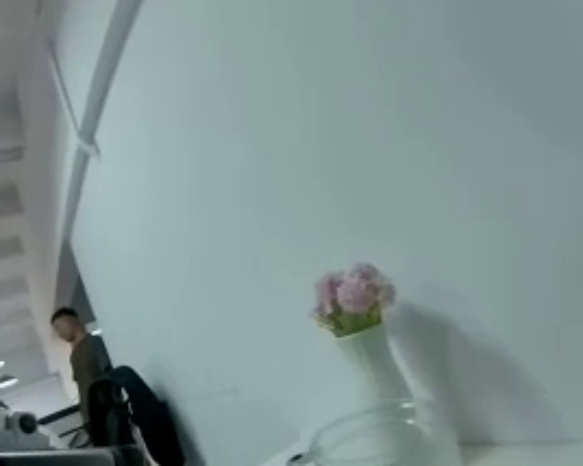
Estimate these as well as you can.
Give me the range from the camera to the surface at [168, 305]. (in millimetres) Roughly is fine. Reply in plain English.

About 1091 mm from the camera.

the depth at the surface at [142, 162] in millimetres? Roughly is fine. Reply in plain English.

Estimated at 1076 mm.

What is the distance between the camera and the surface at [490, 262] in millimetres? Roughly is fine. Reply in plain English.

I'd say 437 mm.

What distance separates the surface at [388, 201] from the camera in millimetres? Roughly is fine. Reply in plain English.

Maybe 539 mm.

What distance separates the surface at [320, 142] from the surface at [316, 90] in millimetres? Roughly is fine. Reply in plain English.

Best guess: 91 mm.

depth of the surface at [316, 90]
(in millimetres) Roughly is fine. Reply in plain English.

607 mm or so.

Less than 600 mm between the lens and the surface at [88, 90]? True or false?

false

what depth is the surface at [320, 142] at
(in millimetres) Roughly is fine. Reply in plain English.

That's 614 mm.

